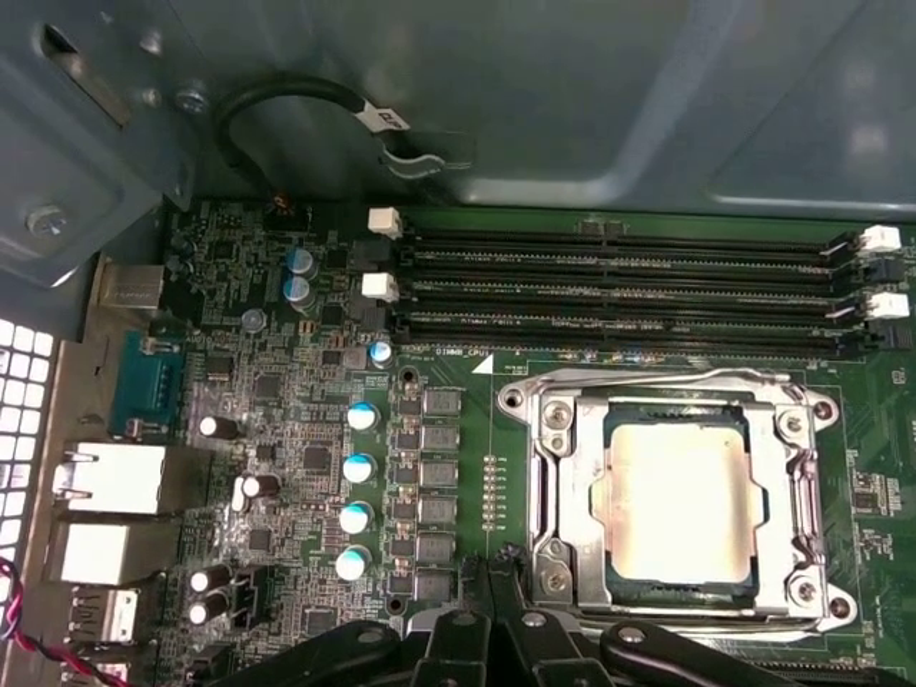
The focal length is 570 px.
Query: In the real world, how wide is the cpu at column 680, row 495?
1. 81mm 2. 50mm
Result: 2. 50mm
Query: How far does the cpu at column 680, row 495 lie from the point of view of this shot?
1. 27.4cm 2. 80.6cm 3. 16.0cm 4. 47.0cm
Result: 3. 16.0cm
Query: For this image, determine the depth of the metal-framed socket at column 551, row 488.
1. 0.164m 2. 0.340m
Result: 1. 0.164m
